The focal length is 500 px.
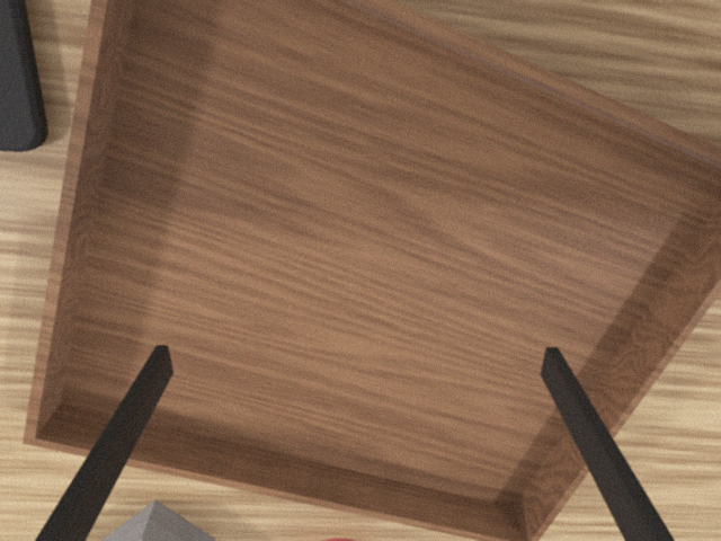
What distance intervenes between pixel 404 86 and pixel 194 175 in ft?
0.304

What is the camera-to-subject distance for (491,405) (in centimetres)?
26.5

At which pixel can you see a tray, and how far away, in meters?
(362,258), 0.225 meters

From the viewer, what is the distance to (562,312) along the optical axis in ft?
0.802

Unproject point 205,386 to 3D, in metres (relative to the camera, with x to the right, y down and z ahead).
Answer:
(-0.077, 0.057, 0.247)

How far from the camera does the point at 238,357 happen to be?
0.241 metres

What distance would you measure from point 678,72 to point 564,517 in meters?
0.259

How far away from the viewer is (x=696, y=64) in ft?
0.667

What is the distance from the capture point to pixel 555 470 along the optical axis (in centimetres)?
27.3

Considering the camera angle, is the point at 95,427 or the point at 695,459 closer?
the point at 95,427

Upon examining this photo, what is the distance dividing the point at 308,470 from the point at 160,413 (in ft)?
0.270

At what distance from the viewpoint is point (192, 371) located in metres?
0.243

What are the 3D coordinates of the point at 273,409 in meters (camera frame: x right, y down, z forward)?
(-0.045, 0.072, 0.256)

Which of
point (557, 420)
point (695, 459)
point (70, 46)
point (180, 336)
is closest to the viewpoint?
point (70, 46)

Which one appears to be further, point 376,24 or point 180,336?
point 180,336

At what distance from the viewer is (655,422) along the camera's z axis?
0.283 m

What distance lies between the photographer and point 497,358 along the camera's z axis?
253 mm

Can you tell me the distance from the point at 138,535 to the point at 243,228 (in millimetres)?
178
